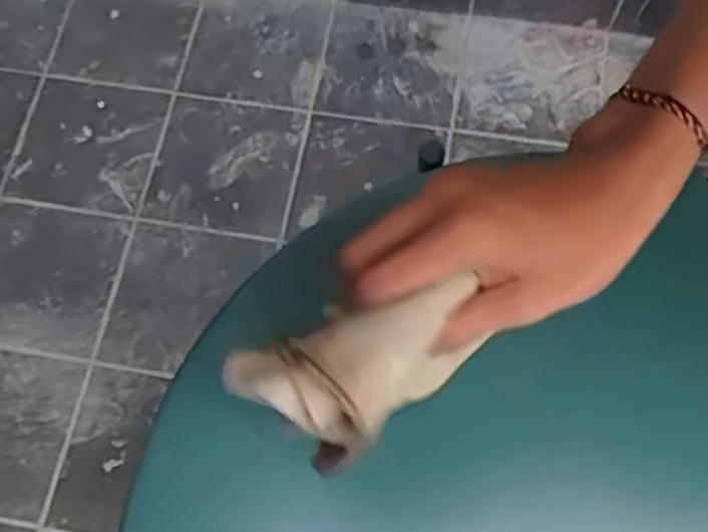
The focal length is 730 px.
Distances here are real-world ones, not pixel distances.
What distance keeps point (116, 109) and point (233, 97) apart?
166mm

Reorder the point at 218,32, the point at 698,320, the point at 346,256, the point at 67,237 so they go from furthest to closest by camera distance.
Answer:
the point at 218,32, the point at 67,237, the point at 698,320, the point at 346,256

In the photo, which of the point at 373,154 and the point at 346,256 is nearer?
the point at 346,256

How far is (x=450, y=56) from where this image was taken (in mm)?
1056

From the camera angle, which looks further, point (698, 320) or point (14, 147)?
point (14, 147)

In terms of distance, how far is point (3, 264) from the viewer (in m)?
0.97

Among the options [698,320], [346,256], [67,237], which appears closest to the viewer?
[346,256]

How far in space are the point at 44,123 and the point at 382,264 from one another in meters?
0.89

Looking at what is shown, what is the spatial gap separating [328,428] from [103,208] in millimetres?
799

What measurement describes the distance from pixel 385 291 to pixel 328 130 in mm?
756

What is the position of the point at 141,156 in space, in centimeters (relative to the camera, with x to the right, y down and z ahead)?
(-29.6, -15.3, 102.2)

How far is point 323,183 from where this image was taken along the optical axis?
0.99m

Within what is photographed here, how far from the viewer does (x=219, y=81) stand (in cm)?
105.4

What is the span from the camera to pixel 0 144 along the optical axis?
104.6 centimetres

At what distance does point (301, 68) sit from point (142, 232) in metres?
0.33

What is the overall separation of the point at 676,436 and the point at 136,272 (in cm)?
68.8

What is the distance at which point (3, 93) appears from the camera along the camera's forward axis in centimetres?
107.0

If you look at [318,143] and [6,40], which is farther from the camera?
[6,40]

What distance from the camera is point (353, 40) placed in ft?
3.51

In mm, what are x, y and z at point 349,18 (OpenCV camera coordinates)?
(-7, -364, 1079)

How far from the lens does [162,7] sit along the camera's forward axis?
1110 mm

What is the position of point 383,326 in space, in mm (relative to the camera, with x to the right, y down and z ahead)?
(11, 23, 282)

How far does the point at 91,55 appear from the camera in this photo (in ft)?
3.56
